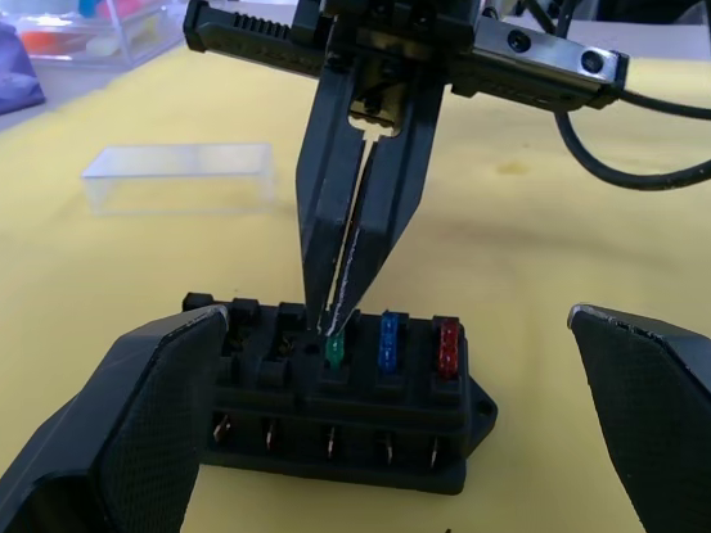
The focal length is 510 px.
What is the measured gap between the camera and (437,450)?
0.14 metres

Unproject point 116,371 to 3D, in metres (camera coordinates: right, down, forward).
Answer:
(-0.033, 0.014, 0.068)

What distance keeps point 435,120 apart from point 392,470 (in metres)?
0.10

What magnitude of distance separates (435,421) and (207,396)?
0.224 feet

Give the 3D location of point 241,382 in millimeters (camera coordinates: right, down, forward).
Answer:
(-32, 33, 141)

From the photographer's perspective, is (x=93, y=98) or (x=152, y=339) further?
(x=93, y=98)

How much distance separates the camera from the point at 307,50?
149 mm

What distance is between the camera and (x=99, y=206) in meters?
0.27

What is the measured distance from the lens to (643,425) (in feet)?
0.25

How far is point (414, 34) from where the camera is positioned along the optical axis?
127 mm

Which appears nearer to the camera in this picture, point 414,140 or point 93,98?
point 414,140

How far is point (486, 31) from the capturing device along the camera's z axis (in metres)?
0.13

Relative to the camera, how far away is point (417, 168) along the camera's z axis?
138 mm

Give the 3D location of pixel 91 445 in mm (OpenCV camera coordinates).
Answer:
(-30, 21, 57)

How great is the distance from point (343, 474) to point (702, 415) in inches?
3.94

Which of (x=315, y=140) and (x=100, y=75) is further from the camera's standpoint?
(x=100, y=75)

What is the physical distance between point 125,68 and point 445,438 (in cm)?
53.0

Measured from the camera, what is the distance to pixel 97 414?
0.200ft

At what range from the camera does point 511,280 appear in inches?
8.41

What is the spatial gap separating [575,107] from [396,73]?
53 millimetres

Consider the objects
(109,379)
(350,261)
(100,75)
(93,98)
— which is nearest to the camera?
(109,379)

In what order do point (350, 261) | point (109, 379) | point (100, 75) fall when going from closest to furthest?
point (109, 379), point (350, 261), point (100, 75)

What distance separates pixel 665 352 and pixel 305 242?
0.286 ft
